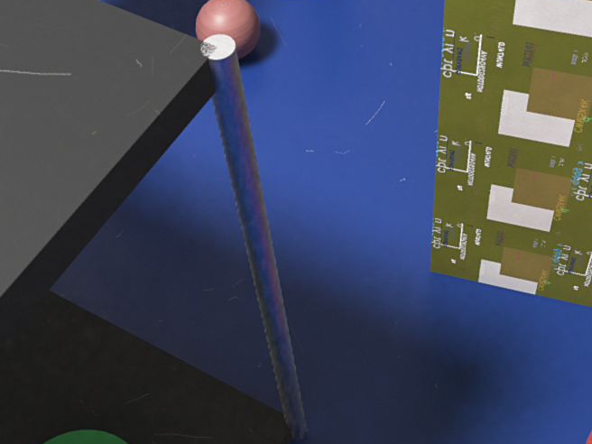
[INFO] depth reading for the ball located at [229, 22]: 646 millimetres
[INFO] the spot at pixel [108, 208] depth estimate: 270 millimetres
[INFO] sensor-to-spot at pixel [329, 292] distance: 566 millimetres
[INFO] the spot at pixel [379, 233] vs the spot at pixel [235, 421] nearer: the spot at pixel [235, 421]
[INFO] distance the ball located at [229, 22] to the spot at pixel [117, 224]: 155 millimetres
